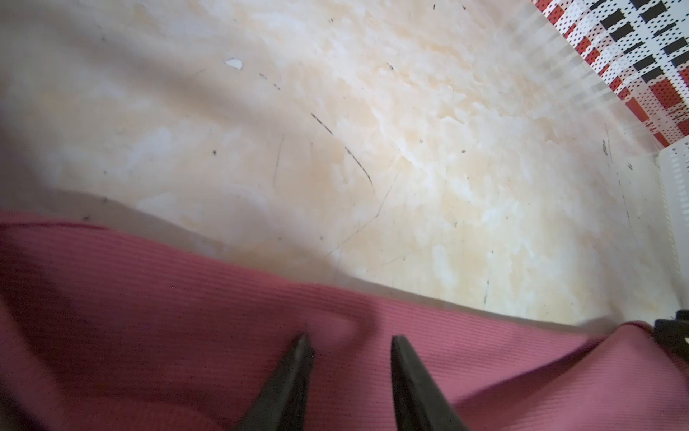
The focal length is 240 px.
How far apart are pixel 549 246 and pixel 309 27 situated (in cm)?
23.7

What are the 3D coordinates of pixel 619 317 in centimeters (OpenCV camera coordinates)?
(25.7, 9.2, 22.9)

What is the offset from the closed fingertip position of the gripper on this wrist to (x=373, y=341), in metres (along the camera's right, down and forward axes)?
(0.011, 0.002, 0.012)

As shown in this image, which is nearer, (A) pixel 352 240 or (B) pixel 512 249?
(A) pixel 352 240

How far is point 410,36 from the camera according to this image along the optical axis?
18.3 cm

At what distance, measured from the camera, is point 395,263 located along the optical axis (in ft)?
0.426

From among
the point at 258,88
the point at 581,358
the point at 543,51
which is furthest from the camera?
the point at 543,51

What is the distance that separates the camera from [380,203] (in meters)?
0.135

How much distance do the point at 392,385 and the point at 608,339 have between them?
21.9 cm

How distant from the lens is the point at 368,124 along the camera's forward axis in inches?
5.66

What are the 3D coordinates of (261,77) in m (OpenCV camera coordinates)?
(-0.043, -0.063, 0.120)

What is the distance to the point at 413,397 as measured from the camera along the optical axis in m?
0.066

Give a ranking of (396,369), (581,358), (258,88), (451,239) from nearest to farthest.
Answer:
(396,369) → (258,88) → (451,239) → (581,358)

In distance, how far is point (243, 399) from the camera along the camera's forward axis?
8.3cm

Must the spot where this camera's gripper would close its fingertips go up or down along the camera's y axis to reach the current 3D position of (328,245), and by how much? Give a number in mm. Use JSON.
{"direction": "up", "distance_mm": 37}

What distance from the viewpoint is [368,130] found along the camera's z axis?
0.469 ft

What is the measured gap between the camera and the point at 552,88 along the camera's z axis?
28.4 cm

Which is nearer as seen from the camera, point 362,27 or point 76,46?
point 76,46

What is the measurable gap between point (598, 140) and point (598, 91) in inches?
4.43

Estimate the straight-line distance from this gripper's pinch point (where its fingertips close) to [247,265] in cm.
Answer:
5.1

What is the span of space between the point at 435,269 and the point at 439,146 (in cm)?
8.0

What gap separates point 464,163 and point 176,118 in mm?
174

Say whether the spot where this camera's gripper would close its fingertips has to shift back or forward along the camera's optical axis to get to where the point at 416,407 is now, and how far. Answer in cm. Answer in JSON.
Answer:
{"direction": "back", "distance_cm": 3.0}

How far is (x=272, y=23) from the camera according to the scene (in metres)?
0.130

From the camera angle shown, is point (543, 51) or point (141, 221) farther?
point (543, 51)

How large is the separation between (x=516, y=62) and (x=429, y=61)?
0.144 metres

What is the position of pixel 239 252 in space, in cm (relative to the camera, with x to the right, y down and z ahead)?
(-4.5, 1.5, 9.8)
